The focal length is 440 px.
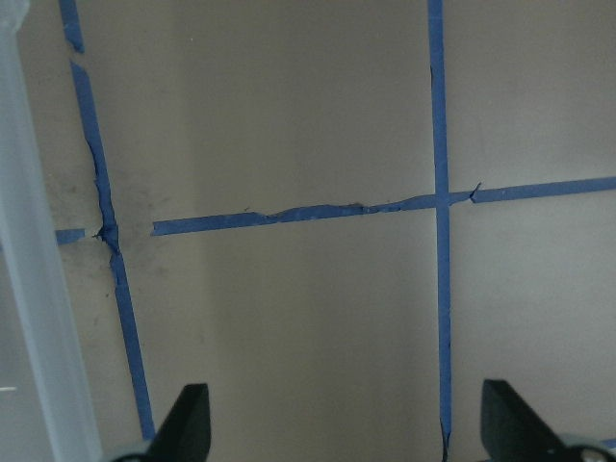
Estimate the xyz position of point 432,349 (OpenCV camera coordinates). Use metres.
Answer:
(0.095, 0.098, 0.356)

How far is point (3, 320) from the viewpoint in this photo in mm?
316

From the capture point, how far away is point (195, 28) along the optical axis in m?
0.289

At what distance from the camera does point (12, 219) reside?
0.991ft

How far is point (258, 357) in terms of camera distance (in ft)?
1.124

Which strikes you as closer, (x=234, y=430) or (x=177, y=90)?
(x=177, y=90)

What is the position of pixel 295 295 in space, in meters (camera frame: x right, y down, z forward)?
(-0.013, 0.051, 0.335)

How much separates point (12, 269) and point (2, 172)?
6.8 centimetres

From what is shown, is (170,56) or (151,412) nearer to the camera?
(170,56)

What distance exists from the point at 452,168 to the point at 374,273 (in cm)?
9.7

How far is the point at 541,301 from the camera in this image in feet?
1.171

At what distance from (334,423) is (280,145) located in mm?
227

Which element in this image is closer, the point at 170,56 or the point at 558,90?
the point at 170,56

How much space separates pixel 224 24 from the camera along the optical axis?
290 mm

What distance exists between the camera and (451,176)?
0.327m

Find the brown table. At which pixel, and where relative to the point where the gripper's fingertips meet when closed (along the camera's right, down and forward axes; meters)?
(290, 126), offset (-0.027, -0.130, 0.148)

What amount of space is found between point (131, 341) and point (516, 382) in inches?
12.23

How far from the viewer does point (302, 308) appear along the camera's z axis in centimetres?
33.8
